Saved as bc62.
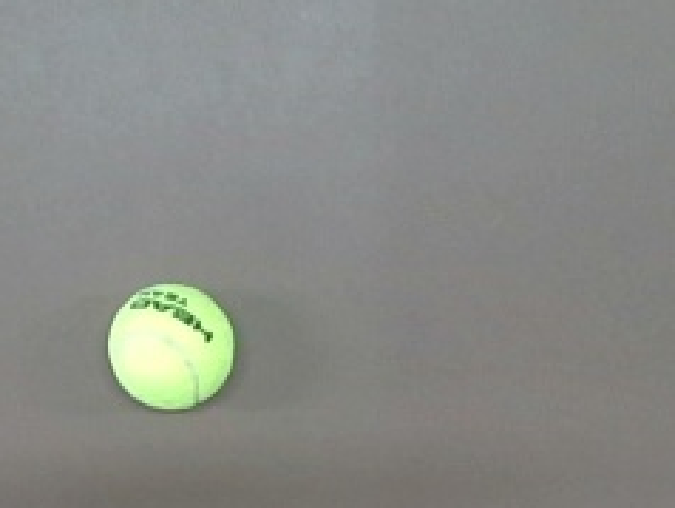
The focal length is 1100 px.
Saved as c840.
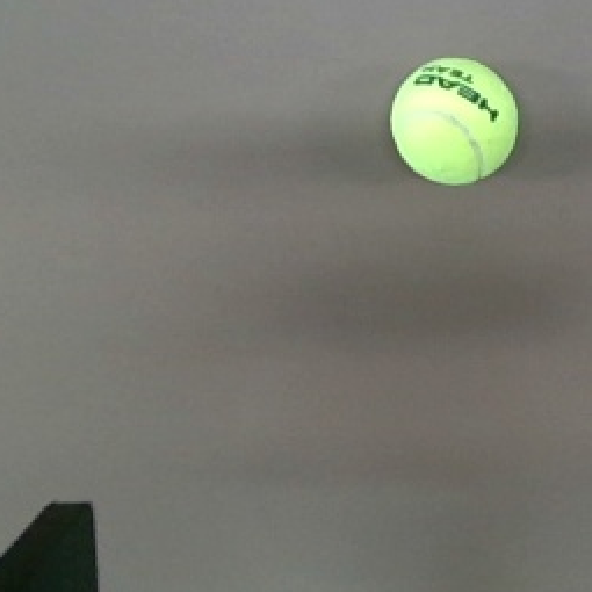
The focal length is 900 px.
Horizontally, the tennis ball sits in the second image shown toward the right.
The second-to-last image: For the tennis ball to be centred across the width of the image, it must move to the right.
